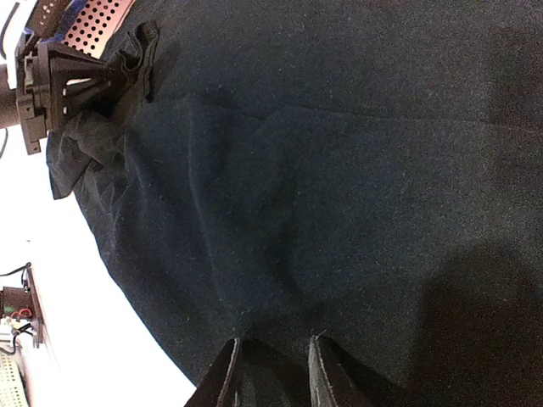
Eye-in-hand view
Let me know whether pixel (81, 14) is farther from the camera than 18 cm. Yep.
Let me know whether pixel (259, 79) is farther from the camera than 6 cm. Yep.
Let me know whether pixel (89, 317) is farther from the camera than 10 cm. Yep.
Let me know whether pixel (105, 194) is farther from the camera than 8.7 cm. Yep.
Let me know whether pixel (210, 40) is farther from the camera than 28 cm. Nope.
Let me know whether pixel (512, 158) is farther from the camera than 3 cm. Yep.
